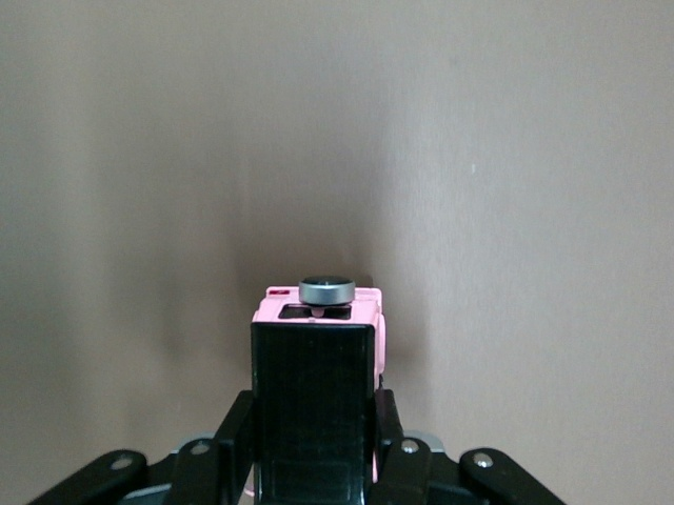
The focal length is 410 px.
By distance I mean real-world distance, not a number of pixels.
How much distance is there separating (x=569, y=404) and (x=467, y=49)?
0.521 feet

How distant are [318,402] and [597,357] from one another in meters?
0.127

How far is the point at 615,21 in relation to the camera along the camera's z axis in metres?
0.162

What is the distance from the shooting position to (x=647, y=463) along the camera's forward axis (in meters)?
0.180

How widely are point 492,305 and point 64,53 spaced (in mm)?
214

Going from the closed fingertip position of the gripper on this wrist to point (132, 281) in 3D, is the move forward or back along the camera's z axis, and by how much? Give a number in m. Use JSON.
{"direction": "forward", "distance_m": 0.019}

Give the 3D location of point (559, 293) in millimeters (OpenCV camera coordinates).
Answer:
(94, 15, 174)

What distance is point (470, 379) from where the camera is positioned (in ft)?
0.592

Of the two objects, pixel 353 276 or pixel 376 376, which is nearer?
pixel 376 376

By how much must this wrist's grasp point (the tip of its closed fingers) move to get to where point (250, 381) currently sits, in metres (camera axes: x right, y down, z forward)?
(-0.031, -0.006, 0.021)

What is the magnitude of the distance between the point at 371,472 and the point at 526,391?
8.5cm

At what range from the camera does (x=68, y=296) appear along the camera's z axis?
186 mm

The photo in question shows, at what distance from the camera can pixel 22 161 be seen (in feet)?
0.592

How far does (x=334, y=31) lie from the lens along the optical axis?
0.168 metres

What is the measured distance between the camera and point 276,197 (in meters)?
0.176

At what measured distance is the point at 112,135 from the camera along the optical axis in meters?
0.177

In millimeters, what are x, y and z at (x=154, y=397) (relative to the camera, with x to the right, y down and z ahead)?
(-87, 65, 189)

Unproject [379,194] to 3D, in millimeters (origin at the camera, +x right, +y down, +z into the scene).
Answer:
(17, -27, 174)

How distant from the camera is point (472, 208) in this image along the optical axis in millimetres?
173

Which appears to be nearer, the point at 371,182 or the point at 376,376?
the point at 376,376

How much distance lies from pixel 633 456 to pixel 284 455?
15.7 centimetres

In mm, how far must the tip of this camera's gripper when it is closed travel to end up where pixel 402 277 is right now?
67

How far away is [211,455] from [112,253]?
0.113 m

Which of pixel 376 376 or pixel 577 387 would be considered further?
pixel 577 387

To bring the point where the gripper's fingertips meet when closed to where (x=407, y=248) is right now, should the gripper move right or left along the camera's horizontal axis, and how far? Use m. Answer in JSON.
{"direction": "right", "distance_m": 0.039}
